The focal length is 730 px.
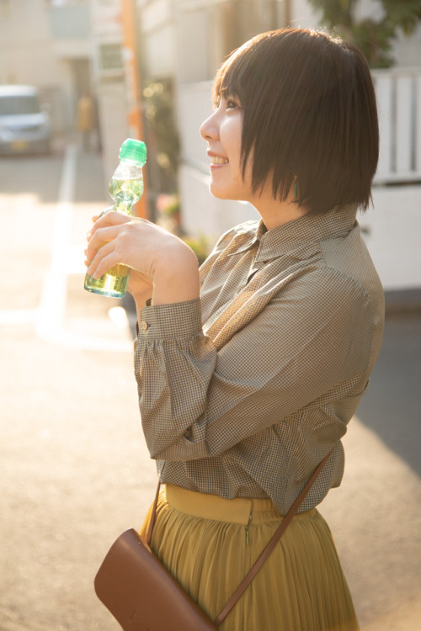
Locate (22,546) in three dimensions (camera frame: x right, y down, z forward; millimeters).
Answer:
(-886, 1088, 3434)

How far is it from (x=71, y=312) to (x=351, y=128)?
640cm

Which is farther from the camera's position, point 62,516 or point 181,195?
point 181,195

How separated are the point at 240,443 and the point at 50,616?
2.01 m

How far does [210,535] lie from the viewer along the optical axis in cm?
145

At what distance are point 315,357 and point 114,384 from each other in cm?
437

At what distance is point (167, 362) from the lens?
3.95ft

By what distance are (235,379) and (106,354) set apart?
5.03 m

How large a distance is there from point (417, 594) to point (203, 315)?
2.02 m

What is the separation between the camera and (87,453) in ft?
14.4

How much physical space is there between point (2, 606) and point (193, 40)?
10.2m

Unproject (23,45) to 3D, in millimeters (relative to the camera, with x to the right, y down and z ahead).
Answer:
(-9889, -14244, 38500)

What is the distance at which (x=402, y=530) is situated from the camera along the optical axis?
11.3 feet

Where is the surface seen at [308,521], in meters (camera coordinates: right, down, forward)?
(0.20, 0.43, 1.51)

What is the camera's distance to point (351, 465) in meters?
4.10

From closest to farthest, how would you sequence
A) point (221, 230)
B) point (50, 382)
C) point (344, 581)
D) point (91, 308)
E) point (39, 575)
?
point (344, 581)
point (39, 575)
point (50, 382)
point (91, 308)
point (221, 230)

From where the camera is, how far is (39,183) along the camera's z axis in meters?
18.8

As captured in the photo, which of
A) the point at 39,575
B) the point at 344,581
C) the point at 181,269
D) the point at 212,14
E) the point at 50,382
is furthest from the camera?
the point at 212,14

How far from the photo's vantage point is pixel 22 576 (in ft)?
10.5

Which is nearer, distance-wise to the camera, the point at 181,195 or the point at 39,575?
the point at 39,575

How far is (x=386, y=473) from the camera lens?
3.99m

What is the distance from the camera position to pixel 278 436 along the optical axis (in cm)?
133

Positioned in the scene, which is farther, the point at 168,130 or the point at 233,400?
the point at 168,130
